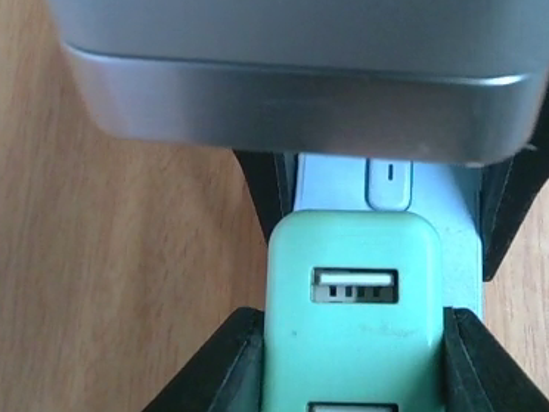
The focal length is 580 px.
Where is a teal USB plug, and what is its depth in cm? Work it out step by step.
Pixel: (353, 316)
Edges: (264, 352), (439, 352)
Size in the image = 439 - 264 = 175 px
Real size ~ 2.4 cm
Distance = focal length * real size / size in the image = 580 * 2.4 / 175 = 8.0 cm
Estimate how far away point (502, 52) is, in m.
0.042
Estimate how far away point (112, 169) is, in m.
0.166
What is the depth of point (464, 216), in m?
0.131
